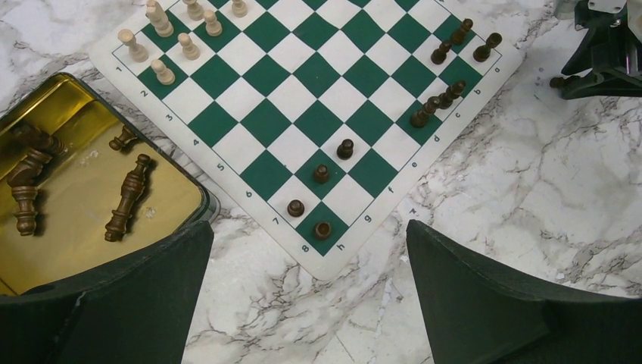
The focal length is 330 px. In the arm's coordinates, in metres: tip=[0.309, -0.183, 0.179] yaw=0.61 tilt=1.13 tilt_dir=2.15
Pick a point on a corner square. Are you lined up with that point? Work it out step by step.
Corner square: pixel (322, 230)
Going straight down, the gripper lands at: (302, 251)
Error right in the picture: about 0.018 m
Error up in the picture: about 0.018 m
Picture right, in the arm's axes = (cos(yaw), sin(yaw)) = (cos(0.61), sin(0.61)) = (0.820, 0.573)
Picture up, in the arm's axes = (-sin(yaw), cos(yaw)) = (-0.573, 0.820)
Move = error right * picture right + error up * picture up = 0.018 * (0.820, 0.573) + 0.018 * (-0.573, 0.820) = (0.004, 0.025) m
Target = tip + move = (0.309, -0.183) + (0.004, 0.025) = (0.313, -0.158) m
Length of the move = sqrt(0.004^2 + 0.025^2) = 0.025 m
Lined up (within 0.02 m)? 0.025 >= 0.02, so no
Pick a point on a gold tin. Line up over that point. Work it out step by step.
Gold tin: pixel (76, 189)
Going straight down, the gripper lands at: (302, 251)
Error right in the picture: about -0.210 m
Error up in the picture: about 0.054 m
Picture right, in the arm's axes = (cos(yaw), sin(yaw)) = (cos(0.61), sin(0.61)) = (0.820, 0.573)
Picture up, in the arm's axes = (-sin(yaw), cos(yaw)) = (-0.573, 0.820)
Move = error right * picture right + error up * picture up = -0.210 * (0.820, 0.573) + 0.054 * (-0.573, 0.820) = (-0.203, -0.076) m
Target = tip + move = (0.309, -0.183) + (-0.203, -0.076) = (0.106, -0.259) m
Length of the move = sqrt((-0.203)^2 + (-0.076)^2) = 0.217 m
Lined up before the move (within 0.02 m)? 0.217 >= 0.02, so no
